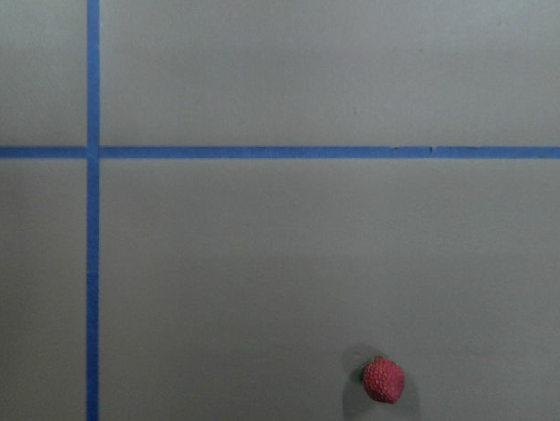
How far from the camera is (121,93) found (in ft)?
1.090

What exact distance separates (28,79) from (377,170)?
284 millimetres

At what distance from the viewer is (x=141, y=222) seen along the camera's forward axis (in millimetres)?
331

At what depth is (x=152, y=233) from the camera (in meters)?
0.332

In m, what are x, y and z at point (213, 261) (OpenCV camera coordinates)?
(-0.053, 0.040, 0.332)

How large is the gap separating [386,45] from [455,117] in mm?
79

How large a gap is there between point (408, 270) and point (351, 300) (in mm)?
51

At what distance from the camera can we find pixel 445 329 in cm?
33.4

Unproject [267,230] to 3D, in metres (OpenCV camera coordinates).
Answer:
(-0.010, 0.015, 0.333)

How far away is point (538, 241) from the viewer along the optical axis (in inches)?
13.21

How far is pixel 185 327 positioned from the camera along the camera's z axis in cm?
33.1

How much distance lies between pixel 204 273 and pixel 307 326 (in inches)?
3.60

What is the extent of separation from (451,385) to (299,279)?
14.7cm

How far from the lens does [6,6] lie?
1.087 ft

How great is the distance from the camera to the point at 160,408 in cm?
33.0

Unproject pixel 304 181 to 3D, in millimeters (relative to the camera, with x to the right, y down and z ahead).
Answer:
(20, -23, 334)

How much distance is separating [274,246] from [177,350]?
0.367 feet

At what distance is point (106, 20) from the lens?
1.091 ft
